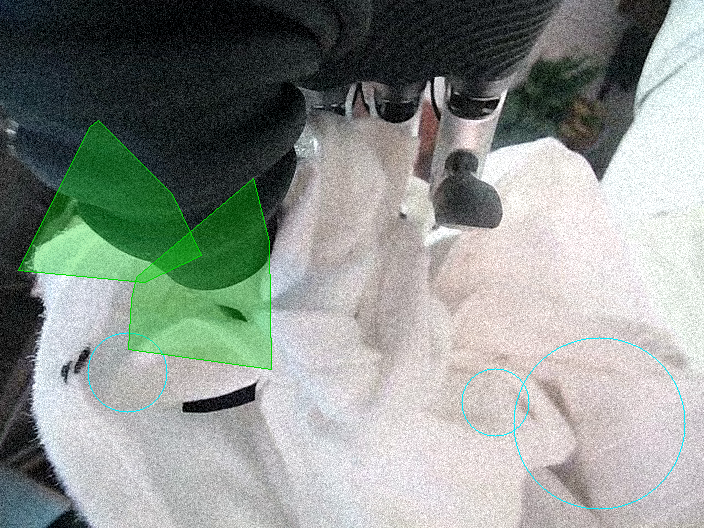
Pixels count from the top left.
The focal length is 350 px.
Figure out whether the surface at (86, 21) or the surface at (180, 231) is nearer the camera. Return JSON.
{"value": "surface at (86, 21)"}
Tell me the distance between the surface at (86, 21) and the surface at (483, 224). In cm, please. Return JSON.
{"value_cm": 11.3}
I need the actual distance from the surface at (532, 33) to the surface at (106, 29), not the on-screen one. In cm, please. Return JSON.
{"value_cm": 8.5}
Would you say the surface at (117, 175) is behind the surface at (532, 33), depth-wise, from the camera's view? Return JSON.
{"value": false}
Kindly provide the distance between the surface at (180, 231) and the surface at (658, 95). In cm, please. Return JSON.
{"value_cm": 127.6}
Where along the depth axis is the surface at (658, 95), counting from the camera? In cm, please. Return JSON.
{"value_cm": 88.1}
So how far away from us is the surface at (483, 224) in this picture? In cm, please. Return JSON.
{"value_cm": 11.9}
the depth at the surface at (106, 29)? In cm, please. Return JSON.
{"value_cm": 3.6}
